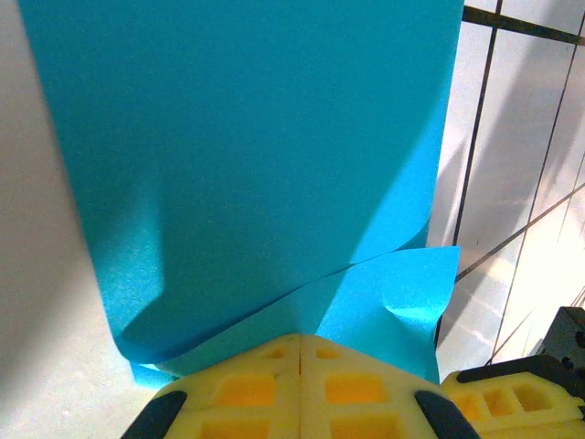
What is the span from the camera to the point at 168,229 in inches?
2.39

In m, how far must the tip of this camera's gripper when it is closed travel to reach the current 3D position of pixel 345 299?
0.020

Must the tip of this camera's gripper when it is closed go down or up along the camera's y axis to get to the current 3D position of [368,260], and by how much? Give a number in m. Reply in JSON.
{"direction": "up", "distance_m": 0.023}

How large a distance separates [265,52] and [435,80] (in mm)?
59

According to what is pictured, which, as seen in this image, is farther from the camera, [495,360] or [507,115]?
[495,360]

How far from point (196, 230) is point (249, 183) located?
0.013 meters

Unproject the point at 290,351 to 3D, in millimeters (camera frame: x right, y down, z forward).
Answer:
(0, 29, 80)

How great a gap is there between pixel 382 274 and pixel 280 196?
2.00 inches

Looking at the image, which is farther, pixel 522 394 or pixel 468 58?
pixel 522 394

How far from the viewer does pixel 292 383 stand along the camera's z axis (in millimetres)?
67

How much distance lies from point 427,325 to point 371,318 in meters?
0.028

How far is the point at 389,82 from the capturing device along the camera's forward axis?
8.8cm

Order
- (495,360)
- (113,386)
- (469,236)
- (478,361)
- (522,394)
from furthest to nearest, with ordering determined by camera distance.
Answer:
(495,360) → (478,361) → (469,236) → (522,394) → (113,386)

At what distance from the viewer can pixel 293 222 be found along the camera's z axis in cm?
8.0

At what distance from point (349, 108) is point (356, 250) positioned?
0.124ft

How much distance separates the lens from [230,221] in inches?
2.71

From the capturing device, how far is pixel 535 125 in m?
0.172

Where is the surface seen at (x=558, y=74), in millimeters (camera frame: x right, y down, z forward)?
(129, -71, 172)

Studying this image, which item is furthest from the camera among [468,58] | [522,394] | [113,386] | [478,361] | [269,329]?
[478,361]

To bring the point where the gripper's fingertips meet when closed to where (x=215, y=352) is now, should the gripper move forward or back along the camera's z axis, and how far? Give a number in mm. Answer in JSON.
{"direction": "back", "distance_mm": 19}

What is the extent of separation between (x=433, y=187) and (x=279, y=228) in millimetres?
64

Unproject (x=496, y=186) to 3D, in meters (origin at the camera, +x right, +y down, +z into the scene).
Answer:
(0.092, -0.016, 0.160)

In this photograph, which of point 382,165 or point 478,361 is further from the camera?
point 478,361

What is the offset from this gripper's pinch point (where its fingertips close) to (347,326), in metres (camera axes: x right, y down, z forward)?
(0.015, -0.004, 0.011)

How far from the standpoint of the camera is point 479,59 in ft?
0.382

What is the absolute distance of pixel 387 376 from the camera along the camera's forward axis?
2.74 inches

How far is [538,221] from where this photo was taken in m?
0.232
